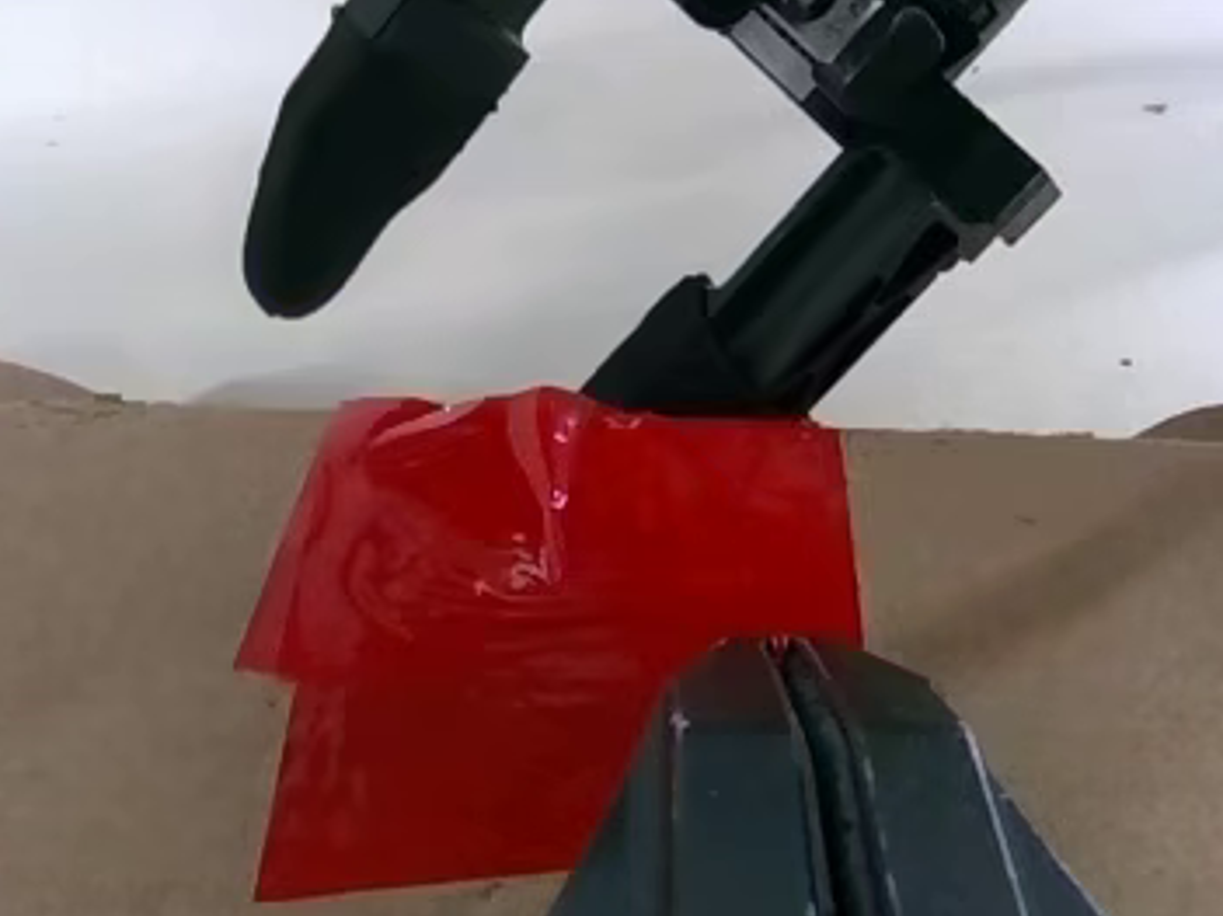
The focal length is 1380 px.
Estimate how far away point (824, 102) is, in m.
0.152
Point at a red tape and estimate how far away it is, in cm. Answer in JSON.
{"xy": [496, 569], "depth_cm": 11.8}
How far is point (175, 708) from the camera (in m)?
0.108
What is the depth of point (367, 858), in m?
0.099
